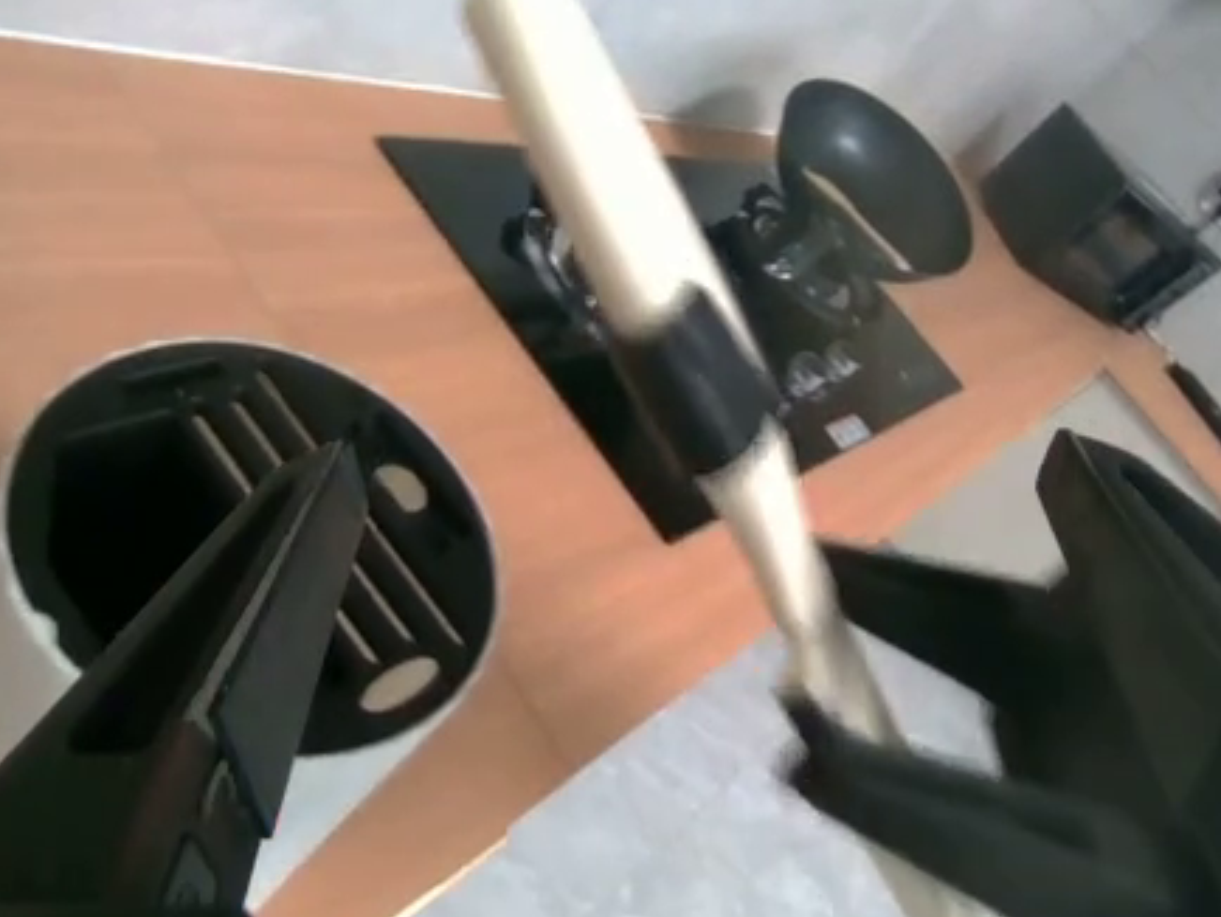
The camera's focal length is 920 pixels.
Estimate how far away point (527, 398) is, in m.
0.692
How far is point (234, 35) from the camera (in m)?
0.701
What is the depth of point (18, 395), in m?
0.448
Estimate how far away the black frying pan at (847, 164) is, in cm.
113.1
